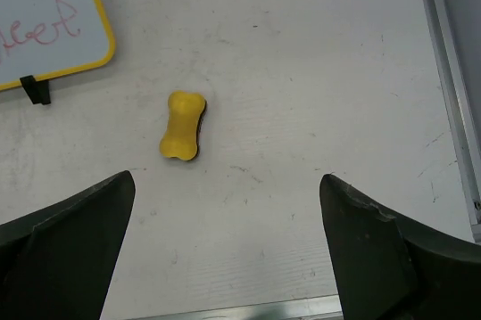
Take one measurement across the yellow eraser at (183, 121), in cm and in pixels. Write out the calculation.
Actual size: about 6.9 cm
Opposite edges: (177, 157), (188, 93)
Size in the image = sqrt((188 - 177)^2 + (157 - 93)^2) = 65 px
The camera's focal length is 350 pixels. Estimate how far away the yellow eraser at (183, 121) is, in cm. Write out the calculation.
Distance = focal length * actual size / size in the image = 350 * 6.9 / 65 = 37.2 cm
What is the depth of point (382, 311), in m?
0.087
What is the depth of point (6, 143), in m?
0.394
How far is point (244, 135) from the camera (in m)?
0.383
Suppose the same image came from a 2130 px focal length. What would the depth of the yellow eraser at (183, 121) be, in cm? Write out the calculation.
Distance = focal length * actual size / size in the image = 2130 * 6.9 / 65 = 226.1 cm
